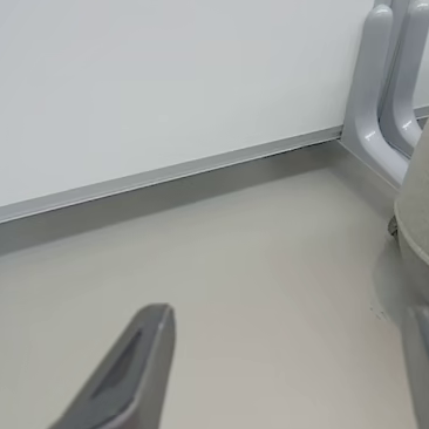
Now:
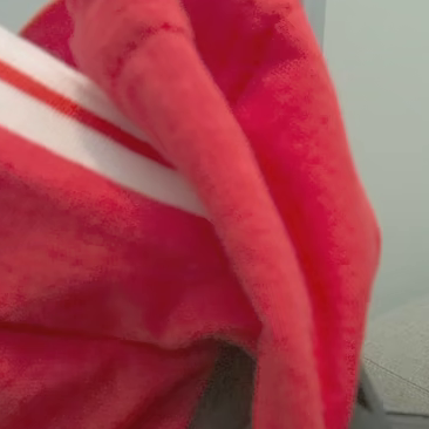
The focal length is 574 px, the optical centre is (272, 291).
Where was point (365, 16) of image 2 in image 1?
out of view
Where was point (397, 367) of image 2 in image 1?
out of view
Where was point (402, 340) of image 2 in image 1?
out of view
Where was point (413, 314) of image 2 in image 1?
out of view
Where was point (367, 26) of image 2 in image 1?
out of view
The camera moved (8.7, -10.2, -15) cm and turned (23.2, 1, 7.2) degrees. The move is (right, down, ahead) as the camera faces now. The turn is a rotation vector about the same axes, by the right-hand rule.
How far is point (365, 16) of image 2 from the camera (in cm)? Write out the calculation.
In image 1: out of view, so can't triangulate
Depth ≈ 84.4 cm
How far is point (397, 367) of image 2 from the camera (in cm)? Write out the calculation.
In image 1: out of view, so can't triangulate
Depth ≈ 59.5 cm
